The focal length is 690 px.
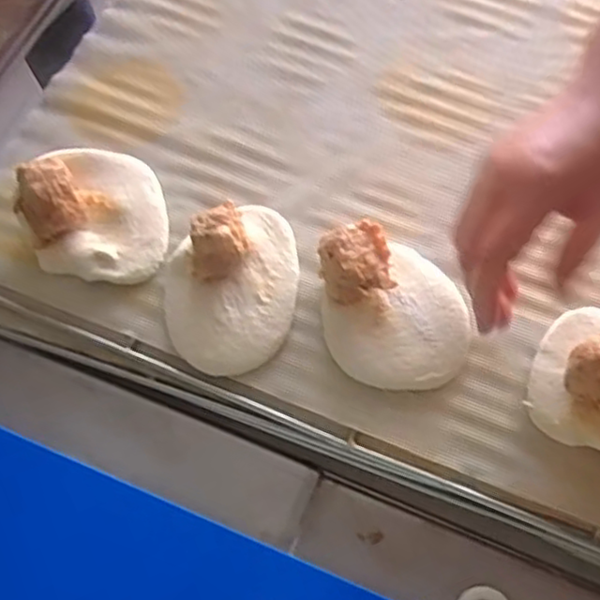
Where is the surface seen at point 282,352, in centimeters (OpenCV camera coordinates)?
(-0.9, 3.3, 41.7)

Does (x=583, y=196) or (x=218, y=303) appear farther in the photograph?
(x=218, y=303)

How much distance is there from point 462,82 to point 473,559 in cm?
32.6

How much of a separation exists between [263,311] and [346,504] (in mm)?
127

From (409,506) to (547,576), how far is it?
8.8 cm

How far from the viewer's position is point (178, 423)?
426mm

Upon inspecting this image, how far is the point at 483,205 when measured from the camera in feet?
1.176

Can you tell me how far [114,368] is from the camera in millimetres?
438

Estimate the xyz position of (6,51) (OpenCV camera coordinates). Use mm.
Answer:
(-296, -252, 765)

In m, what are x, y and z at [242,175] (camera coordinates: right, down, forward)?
(-0.036, -0.081, 0.472)

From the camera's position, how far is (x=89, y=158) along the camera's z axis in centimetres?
48.1

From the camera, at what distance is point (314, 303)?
1.425ft

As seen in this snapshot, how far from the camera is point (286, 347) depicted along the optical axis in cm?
41.9

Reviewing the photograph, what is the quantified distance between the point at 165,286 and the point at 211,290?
0.104 feet

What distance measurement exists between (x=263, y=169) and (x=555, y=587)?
32.0 cm

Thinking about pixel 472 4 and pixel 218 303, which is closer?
pixel 218 303

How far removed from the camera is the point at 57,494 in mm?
471

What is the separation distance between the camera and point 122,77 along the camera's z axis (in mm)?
520

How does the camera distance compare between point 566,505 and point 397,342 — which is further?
point 397,342

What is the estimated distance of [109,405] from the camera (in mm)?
434

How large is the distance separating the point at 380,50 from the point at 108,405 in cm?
31.1

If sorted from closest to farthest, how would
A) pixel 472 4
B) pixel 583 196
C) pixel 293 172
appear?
1. pixel 583 196
2. pixel 293 172
3. pixel 472 4

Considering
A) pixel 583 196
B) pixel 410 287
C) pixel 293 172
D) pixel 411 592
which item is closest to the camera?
pixel 583 196
